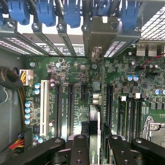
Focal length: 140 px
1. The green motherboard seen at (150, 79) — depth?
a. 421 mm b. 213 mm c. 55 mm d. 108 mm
b
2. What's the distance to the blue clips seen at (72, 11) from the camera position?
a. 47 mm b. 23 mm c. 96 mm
c
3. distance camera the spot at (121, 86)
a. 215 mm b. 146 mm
a
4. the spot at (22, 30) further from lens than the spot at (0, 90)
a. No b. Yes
a
